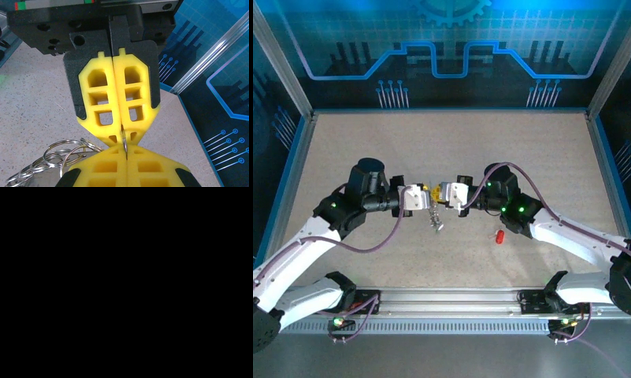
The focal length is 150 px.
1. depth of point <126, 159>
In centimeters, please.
7.0 centimeters
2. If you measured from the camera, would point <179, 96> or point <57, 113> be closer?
point <57, 113>
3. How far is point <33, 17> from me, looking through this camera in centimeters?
7.5 centimeters
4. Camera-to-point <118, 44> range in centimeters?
8.2 centimeters
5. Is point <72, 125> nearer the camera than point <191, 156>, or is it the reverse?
point <72, 125>
